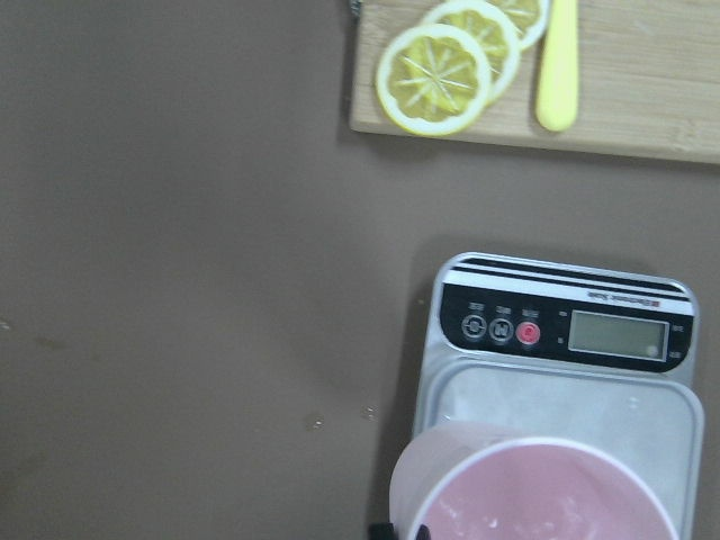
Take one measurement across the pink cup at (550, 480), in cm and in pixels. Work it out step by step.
Real size ~ 9.5 cm
Edges: (392, 480), (641, 480)
Size in the image = 641 - 392 = 249 px
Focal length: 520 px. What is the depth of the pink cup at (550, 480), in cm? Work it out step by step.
Depth = focal length * real size / size in the image = 520 * 9.5 / 249 = 19.8 cm
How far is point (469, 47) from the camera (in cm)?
26.6
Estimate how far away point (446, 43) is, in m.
0.26
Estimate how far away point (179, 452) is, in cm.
27.2
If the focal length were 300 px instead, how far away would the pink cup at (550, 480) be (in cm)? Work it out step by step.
Depth = focal length * real size / size in the image = 300 * 9.5 / 249 = 11.4 cm
